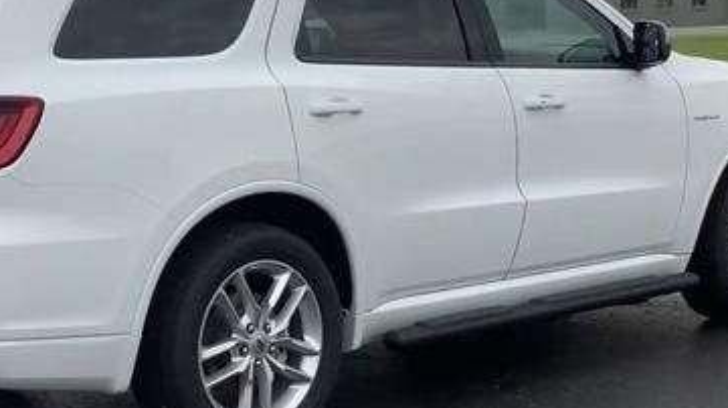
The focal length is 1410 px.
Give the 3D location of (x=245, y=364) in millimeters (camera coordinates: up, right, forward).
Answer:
(-548, -403, 4798)

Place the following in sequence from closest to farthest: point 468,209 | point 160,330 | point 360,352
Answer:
point 160,330
point 468,209
point 360,352

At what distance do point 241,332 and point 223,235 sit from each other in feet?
1.15

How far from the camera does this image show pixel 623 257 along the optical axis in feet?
20.2

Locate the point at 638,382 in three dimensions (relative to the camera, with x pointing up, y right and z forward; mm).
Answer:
(-734, 1121, 5904)

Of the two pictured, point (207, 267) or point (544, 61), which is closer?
point (207, 267)

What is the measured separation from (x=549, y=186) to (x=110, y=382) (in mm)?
2156

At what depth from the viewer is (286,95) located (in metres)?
4.81

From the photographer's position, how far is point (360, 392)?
578 cm

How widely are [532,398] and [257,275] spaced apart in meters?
1.39

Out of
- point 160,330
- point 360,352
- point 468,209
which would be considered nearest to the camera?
point 160,330

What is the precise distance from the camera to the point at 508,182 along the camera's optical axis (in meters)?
5.58

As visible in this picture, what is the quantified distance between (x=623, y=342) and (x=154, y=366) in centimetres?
281

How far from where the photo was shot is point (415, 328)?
5.28 meters

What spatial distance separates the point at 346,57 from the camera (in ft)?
16.9

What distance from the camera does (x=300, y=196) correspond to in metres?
4.84

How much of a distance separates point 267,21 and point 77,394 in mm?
1835

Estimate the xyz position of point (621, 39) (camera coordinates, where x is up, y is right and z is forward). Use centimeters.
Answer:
(71, 111, 619)

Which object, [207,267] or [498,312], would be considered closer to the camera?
[207,267]

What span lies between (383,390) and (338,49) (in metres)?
1.50

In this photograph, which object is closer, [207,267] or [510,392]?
[207,267]

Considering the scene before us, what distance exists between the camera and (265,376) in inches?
192

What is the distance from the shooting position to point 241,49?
4812 mm
